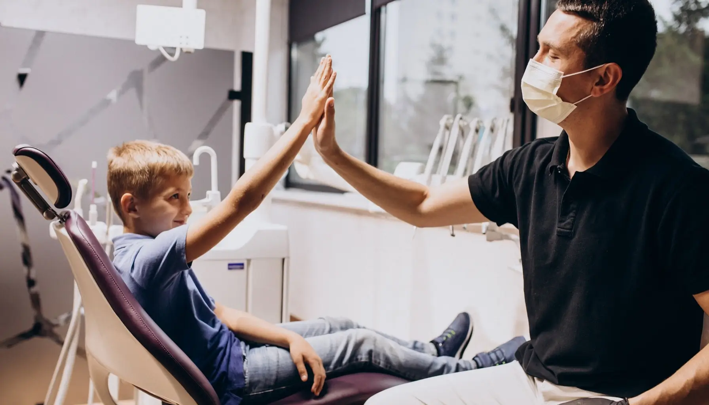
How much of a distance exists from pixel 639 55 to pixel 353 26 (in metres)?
2.60

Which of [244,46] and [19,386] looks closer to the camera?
[19,386]

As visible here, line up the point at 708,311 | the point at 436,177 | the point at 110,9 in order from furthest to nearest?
the point at 110,9 → the point at 436,177 → the point at 708,311

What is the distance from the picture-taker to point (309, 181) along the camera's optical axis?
12.9ft

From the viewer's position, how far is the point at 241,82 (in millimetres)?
2398

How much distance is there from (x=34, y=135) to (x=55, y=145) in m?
0.08

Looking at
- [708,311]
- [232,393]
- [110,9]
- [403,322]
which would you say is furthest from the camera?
[110,9]

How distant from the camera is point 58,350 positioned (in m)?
2.27

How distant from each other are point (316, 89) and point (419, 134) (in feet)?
5.65

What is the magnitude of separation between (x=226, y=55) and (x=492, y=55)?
1100mm

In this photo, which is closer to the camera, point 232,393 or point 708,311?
point 708,311

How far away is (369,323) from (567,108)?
2.04 meters

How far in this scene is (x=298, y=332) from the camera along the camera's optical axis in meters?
1.58

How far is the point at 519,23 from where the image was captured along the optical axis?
2166mm

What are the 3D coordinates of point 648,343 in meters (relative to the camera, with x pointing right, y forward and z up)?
(0.51, 1.04, -0.25)

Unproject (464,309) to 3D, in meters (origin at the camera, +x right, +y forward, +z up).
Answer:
(0.42, 2.30, -0.42)

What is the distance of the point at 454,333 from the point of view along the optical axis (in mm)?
1882

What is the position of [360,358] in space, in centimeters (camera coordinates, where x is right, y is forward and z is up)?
(1, 143, -37)

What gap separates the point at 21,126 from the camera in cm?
219

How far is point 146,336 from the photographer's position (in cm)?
109

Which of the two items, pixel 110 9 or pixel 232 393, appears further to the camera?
pixel 110 9

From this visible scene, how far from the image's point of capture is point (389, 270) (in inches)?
111

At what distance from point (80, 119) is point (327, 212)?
148 centimetres
